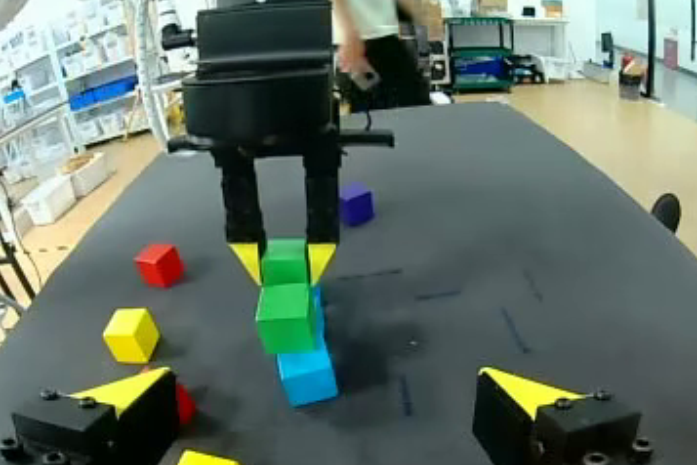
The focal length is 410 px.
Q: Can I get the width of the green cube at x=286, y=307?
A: To fit around the green cube at x=286, y=307, the fingers should spread 3.2 centimeters.
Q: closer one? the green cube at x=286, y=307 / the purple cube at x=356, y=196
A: Between the green cube at x=286, y=307 and the purple cube at x=356, y=196, the one closer to the camera is the green cube.
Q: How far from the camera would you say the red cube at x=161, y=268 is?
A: Relative to the camera, the red cube at x=161, y=268 sits at a depth of 35.0 centimeters.
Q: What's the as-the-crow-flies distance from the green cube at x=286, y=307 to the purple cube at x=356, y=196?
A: Going straight from the green cube at x=286, y=307 to the purple cube at x=356, y=196 covers 19.4 centimeters.
